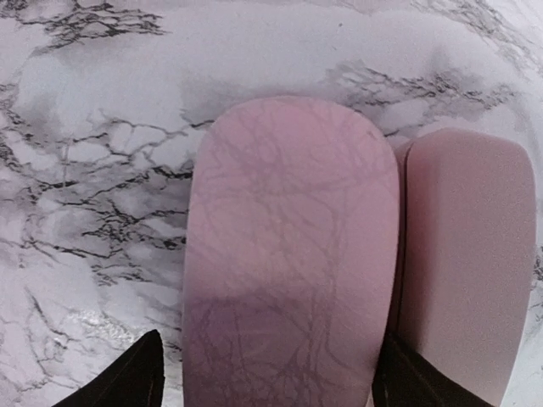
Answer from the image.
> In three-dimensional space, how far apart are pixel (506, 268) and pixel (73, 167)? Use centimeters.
Just about 17.3 cm.
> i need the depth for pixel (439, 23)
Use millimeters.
It's roughly 118 mm from the lens.
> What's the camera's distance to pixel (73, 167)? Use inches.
That's 4.1 in.
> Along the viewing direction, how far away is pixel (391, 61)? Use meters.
I'd say 0.115 m.
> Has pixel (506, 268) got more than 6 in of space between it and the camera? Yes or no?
No
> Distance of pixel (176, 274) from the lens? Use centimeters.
Pixel (176, 274) sits about 10.7 cm away.
